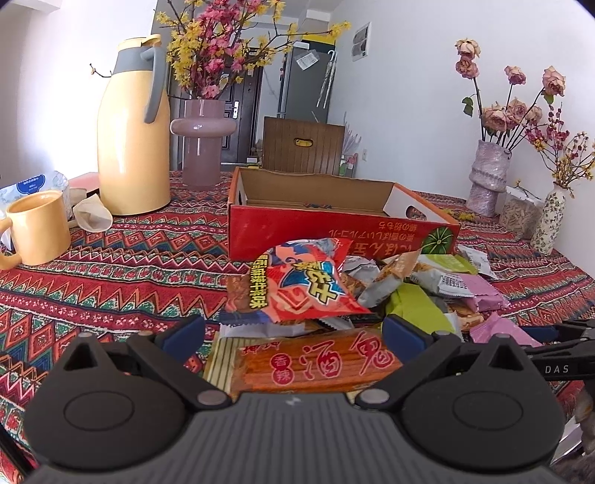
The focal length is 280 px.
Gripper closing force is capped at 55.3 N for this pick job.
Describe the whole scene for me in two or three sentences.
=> A dark gripper is facing a table covered with a colorful patterned cloth, with a pile of wrapped snack packets in front of an open red cardboard box. A pale yellow jug, a mug and a vase of pink and yellow flowers are on the left, and more vases of flowers are on the right. Behind the table are white walls, a chair back and a dark door.
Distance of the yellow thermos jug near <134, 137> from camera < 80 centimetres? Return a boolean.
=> True
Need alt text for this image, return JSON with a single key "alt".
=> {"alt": "Gripper view of a table with a patterned cloth, a pile of packaged snacks, an open red cardboard box, a jug and vases of flowers"}
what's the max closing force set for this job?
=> 55.3 N
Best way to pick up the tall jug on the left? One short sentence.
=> Grip it firmly by its grey handle and keep it upright in case there's liquid inside.
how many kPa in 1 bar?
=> 100 kPa
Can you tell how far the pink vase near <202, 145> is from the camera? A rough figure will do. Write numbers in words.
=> Fifty-four centimetres.
